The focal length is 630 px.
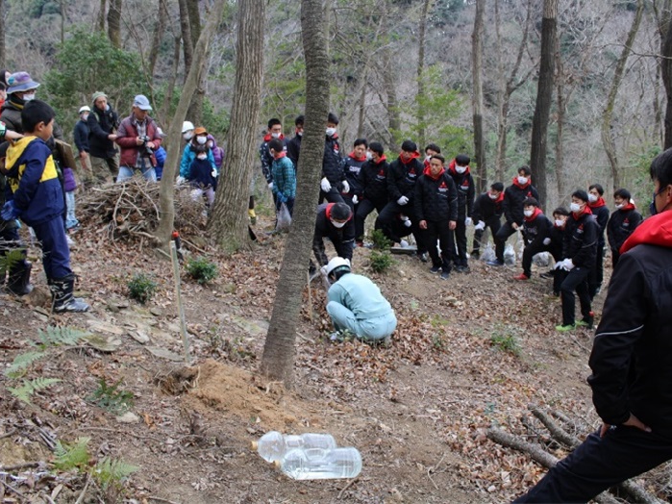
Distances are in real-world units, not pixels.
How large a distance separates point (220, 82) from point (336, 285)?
20.4 m

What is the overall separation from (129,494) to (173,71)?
52.7 ft

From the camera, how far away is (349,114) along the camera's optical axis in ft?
83.2

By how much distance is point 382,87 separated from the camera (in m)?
27.5

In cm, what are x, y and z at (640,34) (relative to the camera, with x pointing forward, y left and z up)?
(2815, -1356, 969)

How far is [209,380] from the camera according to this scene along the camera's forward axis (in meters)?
5.72

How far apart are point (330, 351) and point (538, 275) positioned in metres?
7.49

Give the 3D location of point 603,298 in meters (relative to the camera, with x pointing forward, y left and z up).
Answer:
(13.31, -5.62, -0.98)

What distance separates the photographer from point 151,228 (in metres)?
9.69

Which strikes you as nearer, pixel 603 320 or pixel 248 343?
pixel 603 320

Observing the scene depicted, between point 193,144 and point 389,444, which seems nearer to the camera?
point 389,444

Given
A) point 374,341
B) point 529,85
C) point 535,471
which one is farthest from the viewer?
point 529,85

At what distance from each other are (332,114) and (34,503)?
876cm

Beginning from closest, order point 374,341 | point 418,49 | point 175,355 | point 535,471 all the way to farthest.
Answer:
point 535,471 < point 175,355 < point 374,341 < point 418,49

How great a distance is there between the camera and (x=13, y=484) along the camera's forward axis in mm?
3680

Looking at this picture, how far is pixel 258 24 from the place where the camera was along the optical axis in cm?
1011

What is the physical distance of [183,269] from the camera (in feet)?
30.0

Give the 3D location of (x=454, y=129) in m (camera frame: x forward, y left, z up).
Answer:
(23.88, -4.46, 4.63)

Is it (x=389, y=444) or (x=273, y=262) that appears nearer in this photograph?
(x=389, y=444)

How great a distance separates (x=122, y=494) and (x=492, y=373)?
590cm

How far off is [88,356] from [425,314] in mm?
6042

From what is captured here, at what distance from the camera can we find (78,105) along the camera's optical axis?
52.9 feet

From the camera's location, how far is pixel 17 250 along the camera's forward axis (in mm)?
5588
